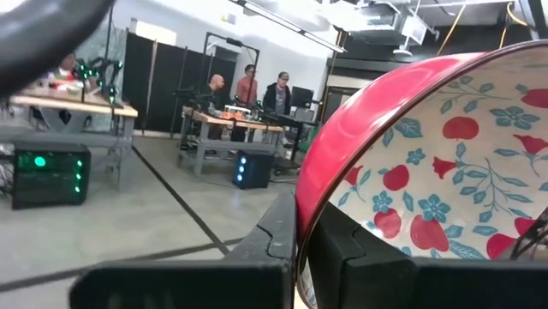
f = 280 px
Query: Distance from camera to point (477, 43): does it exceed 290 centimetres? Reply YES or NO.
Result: YES
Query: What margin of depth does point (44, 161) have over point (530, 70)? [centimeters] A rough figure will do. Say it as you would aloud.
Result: two hundred one centimetres
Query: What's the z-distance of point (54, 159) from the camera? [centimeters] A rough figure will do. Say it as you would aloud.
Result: two hundred fifteen centimetres
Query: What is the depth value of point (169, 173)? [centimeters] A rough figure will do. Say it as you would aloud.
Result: three hundred forty-six centimetres
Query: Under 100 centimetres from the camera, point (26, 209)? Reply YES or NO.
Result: NO
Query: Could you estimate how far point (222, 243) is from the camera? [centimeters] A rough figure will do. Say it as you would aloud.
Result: two hundred twenty-seven centimetres
